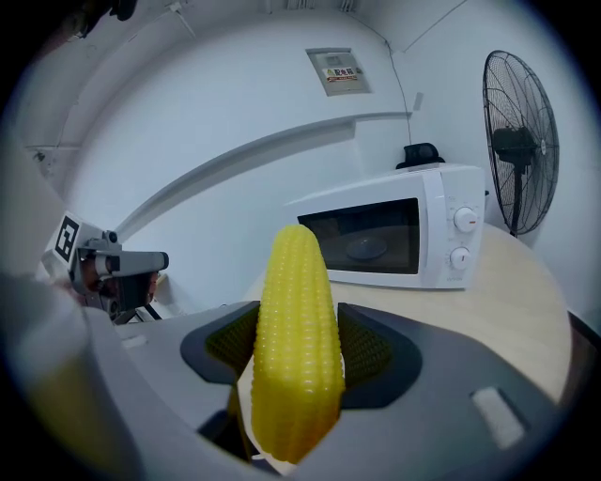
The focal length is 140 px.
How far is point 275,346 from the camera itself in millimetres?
60

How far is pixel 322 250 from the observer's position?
1.222 ft

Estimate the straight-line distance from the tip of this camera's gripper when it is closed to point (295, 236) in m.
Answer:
0.053

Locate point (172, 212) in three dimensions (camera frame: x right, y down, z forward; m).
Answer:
(-1.274, -0.235, 1.122)

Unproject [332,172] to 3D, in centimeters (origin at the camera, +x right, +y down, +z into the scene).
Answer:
(28.9, -56.3, 116.7)

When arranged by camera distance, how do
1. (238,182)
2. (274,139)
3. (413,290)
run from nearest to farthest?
1. (413,290)
2. (274,139)
3. (238,182)

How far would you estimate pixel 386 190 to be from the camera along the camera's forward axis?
0.729 feet

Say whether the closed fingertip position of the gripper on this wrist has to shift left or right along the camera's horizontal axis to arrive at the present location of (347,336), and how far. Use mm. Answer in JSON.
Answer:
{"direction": "right", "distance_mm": 34}

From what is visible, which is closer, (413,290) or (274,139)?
(413,290)

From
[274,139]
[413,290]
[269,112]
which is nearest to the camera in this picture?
[413,290]

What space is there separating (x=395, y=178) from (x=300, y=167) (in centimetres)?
106.0

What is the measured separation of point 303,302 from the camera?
75mm

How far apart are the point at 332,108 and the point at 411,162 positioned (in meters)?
0.800

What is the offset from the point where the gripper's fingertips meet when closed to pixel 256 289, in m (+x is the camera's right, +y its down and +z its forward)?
(-0.154, 0.147, 0.391)

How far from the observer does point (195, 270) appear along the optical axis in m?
1.315

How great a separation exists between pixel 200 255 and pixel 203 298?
58.7 centimetres

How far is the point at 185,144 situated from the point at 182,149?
0.168 ft

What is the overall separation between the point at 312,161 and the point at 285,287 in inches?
49.12

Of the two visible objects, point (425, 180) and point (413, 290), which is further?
point (413, 290)

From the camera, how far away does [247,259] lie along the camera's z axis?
1329mm

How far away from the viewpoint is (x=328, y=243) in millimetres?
352

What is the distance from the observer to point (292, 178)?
1.156 meters

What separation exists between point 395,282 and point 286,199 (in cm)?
106.7

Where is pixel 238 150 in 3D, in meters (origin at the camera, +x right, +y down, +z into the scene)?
(-0.484, -0.670, 0.959)

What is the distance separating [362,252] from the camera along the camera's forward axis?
1.016 feet

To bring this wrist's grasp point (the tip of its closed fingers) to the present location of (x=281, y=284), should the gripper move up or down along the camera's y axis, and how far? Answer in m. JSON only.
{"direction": "up", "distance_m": 0.023}
